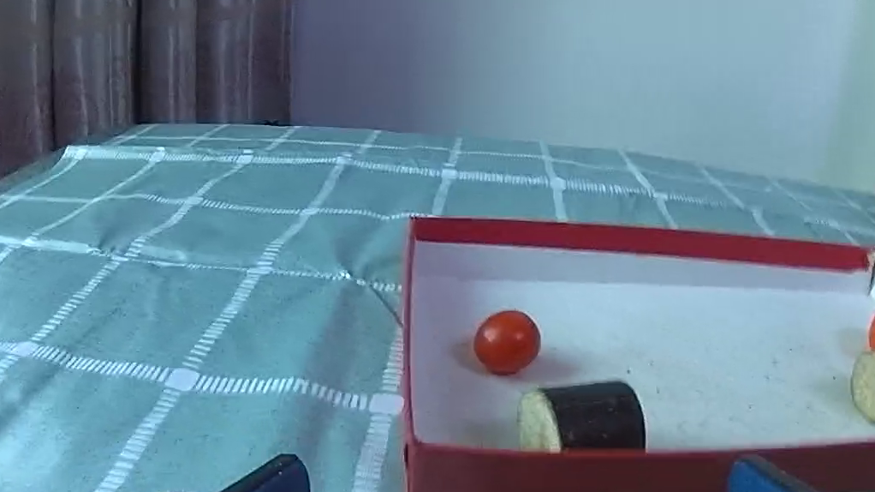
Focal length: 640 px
- right or left: where does the cherry tomato at (507, 342) have to go to get to the red box at (711, 479)?
- Right.
- Is the cherry tomato at (507, 342) too wide for gripper fingers that max out at 2 inches?
- No.
- With the red box at (711, 479) as the fixed target, is the cherry tomato at (507, 342) moved down or up in the image?
- Down.
